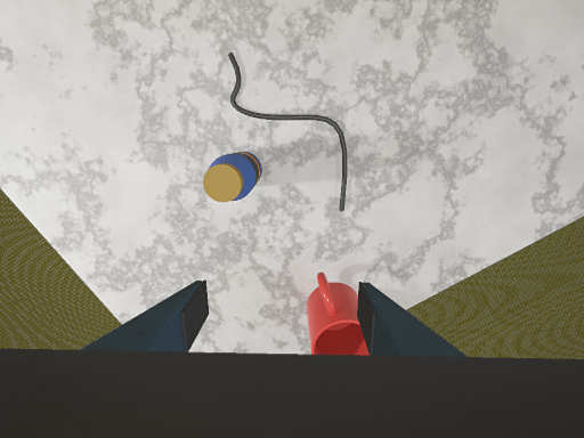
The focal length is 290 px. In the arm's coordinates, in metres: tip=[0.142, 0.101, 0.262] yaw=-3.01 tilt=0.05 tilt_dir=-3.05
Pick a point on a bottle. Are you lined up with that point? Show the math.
Bottle: pixel (229, 177)
Where the gripper would land: (285, 200)
Error right in the picture ≈ -0.042 m
Error up in the picture ≈ 0.042 m
Picture right, in the arm's axes = (cos(yaw), sin(yaw)) = (cos(-3.01), sin(-3.01)) = (-0.991, -0.131)
Picture up, in the arm's axes = (-sin(yaw), cos(yaw)) = (0.131, -0.991)
Move = error right × picture right + error up × picture up = -0.042 × (-0.991, -0.131) + 0.042 × (0.131, -0.991) = (0.047, -0.036) m
Target = tip + move = (0.142, 0.101) + (0.047, -0.036) = (0.189, 0.065) m
Distance to move = √(0.047² + (-0.036)²) = 0.059 m
Lined up (within 0.02 m)? 0.059 ≥ 0.02, so no
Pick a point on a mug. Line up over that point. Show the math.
Mug: pixel (342, 313)
Where the gripper would land: (285, 200)
Error right in the picture ≈ 0.061 m
Error up in the picture ≈ -0.111 m
Picture right, in the arm's axes = (cos(yaw), sin(yaw)) = (cos(-3.01), sin(-3.01)) = (-0.991, -0.131)
Picture up, in the arm's axes = (-sin(yaw), cos(yaw)) = (0.131, -0.991)
Move = error right × picture right + error up × picture up = 0.061 × (-0.991, -0.131) + (-0.111) × (0.131, -0.991) = (-0.075, 0.102) m
Target = tip + move = (0.142, 0.101) + (-0.075, 0.102) = (0.067, 0.203) m
Distance to move = √((-0.075)² + 0.102²) = 0.127 m
Lined up to begin with (within 0.02 m)? 0.127 ≥ 0.02, so no
